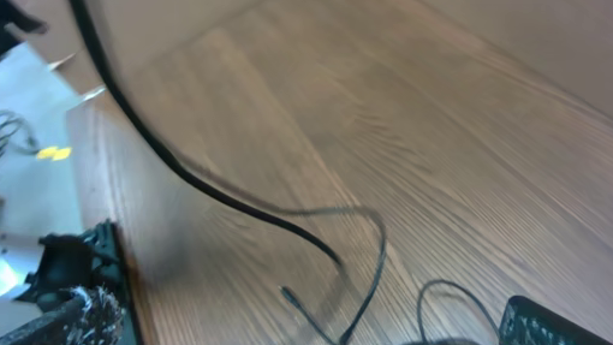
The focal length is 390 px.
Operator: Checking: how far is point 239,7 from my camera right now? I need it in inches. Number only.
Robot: 39.1
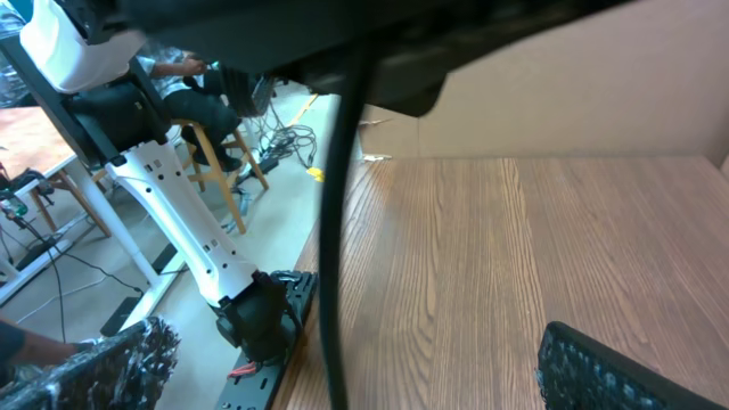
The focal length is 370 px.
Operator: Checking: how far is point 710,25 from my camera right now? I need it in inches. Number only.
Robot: 26.6
